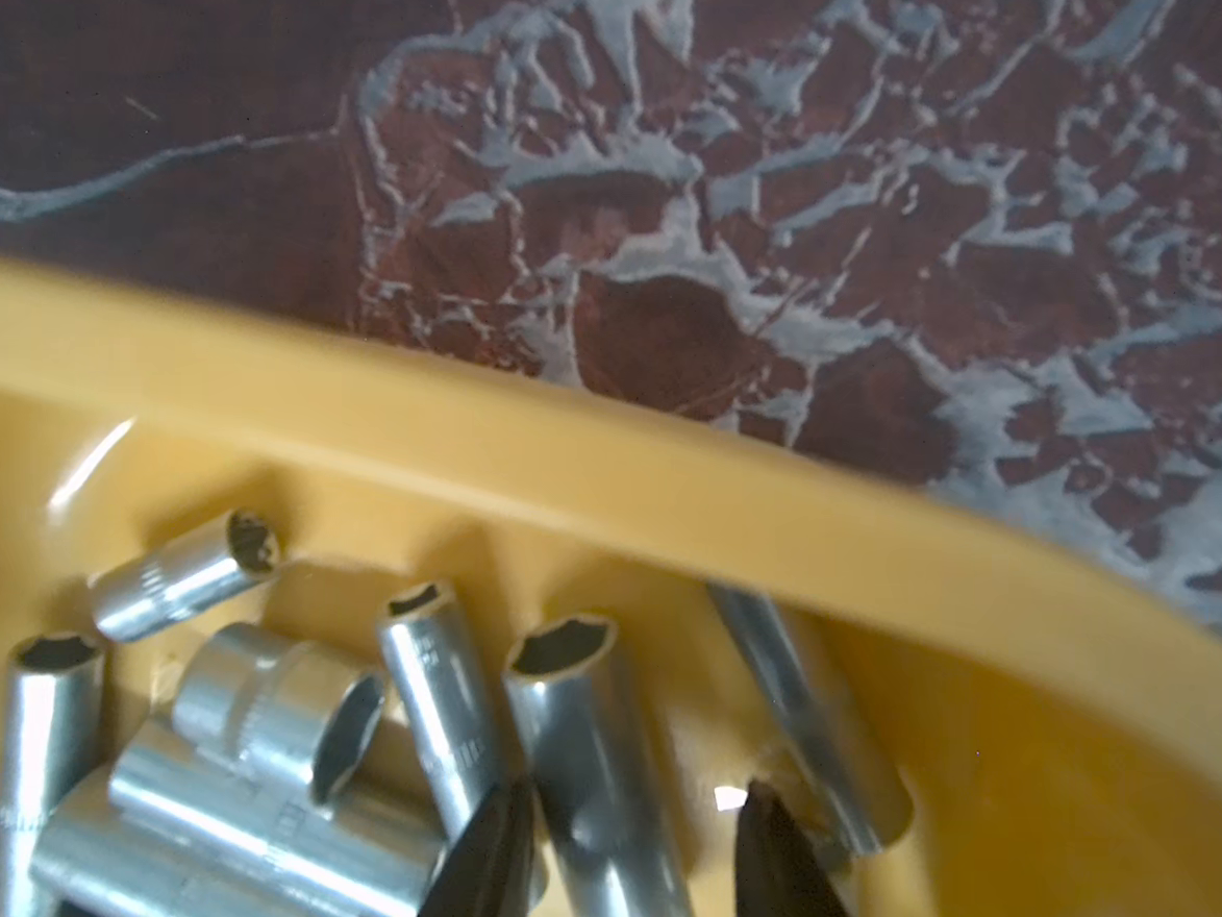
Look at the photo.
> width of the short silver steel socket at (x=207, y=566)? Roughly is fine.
1 centimeter
